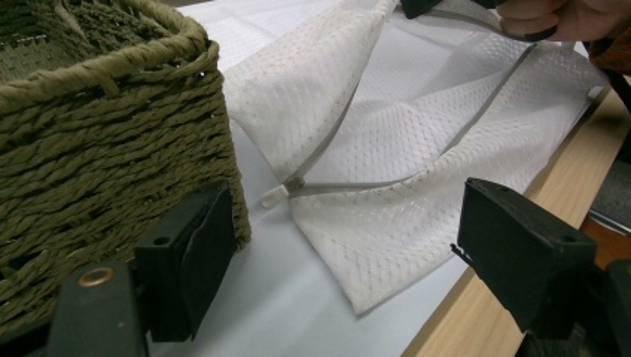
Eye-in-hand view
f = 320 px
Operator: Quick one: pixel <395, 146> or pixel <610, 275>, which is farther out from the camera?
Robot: pixel <395, 146>
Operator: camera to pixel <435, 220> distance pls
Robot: 21.2 cm
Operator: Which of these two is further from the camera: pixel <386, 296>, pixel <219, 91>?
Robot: pixel <386, 296>
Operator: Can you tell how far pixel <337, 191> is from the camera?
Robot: 21.8 cm
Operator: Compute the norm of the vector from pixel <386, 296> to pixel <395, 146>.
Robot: 12.4 cm
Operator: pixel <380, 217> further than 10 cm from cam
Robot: yes
